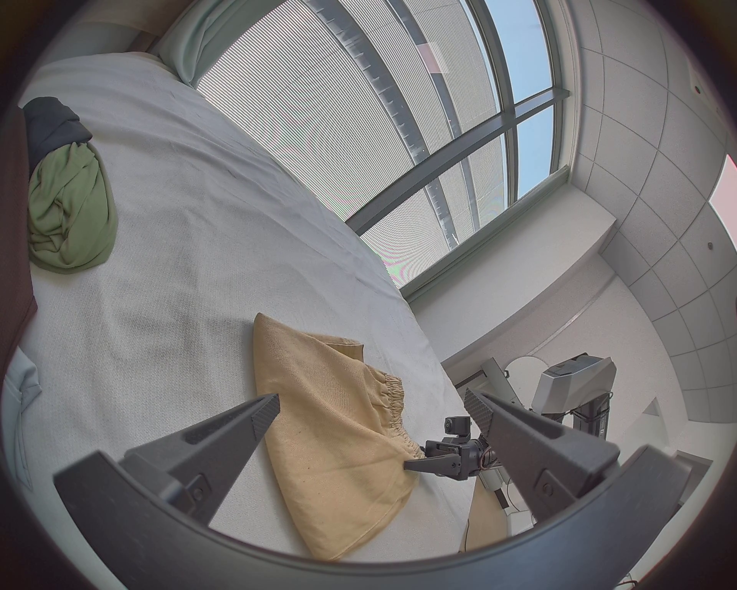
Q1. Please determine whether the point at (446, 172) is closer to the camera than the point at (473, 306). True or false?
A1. true

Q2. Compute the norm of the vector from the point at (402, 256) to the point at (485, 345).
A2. 1.47 meters

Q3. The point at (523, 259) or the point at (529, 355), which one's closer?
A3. the point at (523, 259)

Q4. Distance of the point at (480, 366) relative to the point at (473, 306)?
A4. 0.81 meters

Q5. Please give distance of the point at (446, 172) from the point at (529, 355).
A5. 2.31 meters

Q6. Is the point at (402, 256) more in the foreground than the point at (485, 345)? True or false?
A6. true

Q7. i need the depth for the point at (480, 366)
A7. 2.09 meters

